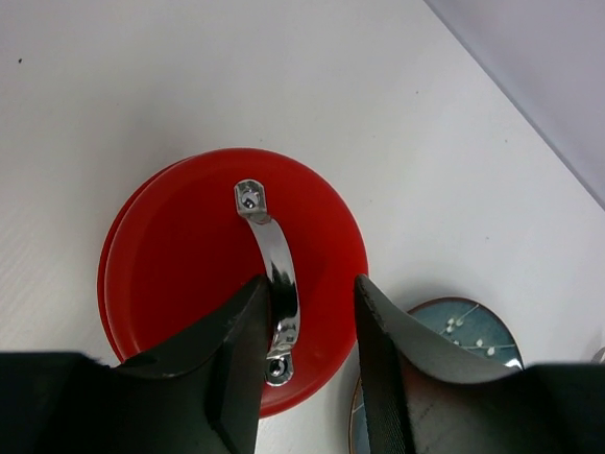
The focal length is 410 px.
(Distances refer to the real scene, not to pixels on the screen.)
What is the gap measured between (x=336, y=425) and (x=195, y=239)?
26.6 cm

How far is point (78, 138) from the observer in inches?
10.74

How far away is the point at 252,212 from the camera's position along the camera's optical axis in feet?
0.485

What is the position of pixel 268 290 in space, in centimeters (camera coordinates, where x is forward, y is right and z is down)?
(13.8, -1.1, 2.2)

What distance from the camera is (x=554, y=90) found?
0.431 meters

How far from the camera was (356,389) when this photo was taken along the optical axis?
12.83 inches

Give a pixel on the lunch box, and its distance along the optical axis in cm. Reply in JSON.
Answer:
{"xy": [175, 264], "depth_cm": 14.5}

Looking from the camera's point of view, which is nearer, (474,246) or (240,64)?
(240,64)

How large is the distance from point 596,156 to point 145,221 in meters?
0.527

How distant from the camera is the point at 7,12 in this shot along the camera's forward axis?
25.9cm

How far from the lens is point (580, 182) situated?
20.24 inches

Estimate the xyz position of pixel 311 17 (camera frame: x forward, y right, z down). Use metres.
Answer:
(0.351, 0.008, -0.180)

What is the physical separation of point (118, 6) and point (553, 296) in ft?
1.698

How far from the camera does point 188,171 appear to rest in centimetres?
15.1

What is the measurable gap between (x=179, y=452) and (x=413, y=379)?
3.7cm

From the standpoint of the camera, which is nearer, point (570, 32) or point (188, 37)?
point (188, 37)

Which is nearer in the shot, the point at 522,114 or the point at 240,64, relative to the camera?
the point at 240,64

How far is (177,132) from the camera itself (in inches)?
11.83
